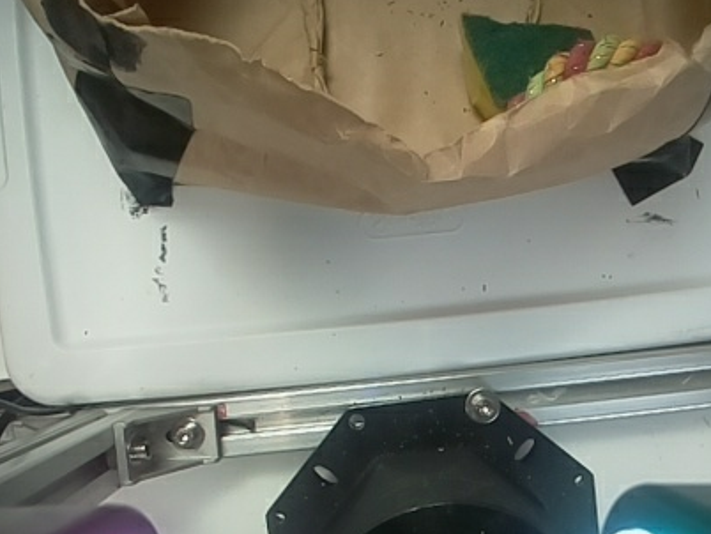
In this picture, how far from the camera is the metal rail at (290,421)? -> about 28.2 cm
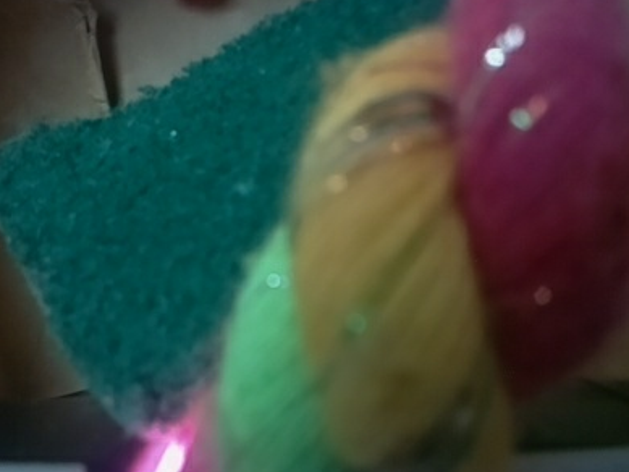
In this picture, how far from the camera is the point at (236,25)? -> about 19.5 cm
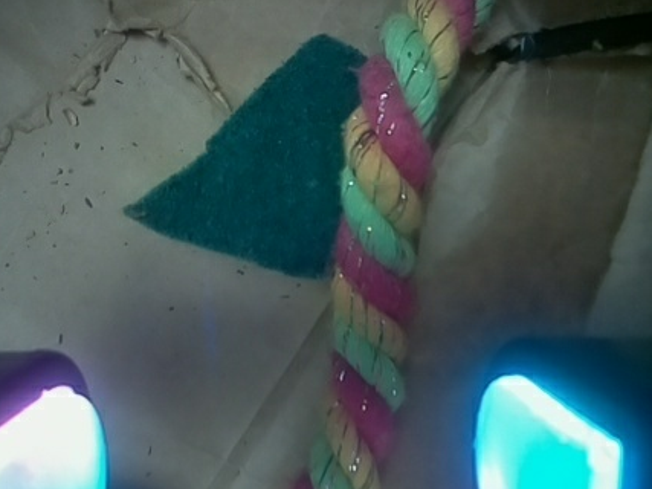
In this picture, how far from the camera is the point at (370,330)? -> about 10.9 cm
